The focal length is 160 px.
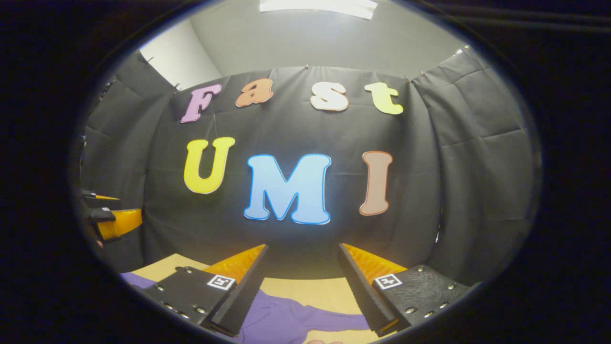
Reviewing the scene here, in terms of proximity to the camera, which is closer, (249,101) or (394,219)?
(394,219)

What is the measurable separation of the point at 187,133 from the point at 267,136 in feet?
1.652

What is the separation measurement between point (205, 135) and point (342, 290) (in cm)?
107.1

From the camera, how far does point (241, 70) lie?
5.012 feet

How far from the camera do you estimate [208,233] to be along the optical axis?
1.861 feet

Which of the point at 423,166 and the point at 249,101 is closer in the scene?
the point at 423,166

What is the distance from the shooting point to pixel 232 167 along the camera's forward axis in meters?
0.627

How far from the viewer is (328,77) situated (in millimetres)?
793

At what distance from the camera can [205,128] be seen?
66.2 cm

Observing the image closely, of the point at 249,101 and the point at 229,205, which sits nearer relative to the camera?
the point at 229,205

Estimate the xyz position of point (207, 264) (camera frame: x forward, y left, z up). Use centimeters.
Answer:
(54.4, 50.9, -52.3)

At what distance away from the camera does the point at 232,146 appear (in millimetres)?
652

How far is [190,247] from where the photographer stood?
549mm

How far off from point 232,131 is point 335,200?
0.608 metres

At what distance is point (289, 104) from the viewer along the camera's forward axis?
0.709 m

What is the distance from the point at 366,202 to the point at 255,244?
0.508 meters

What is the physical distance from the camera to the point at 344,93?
0.741 m

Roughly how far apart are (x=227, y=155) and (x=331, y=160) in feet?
1.540

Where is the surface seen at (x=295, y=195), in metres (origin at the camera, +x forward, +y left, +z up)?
(0.578, 0.039, -0.083)

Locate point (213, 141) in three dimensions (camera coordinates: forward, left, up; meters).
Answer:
(0.656, 0.469, 0.199)

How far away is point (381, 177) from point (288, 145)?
1.427 ft
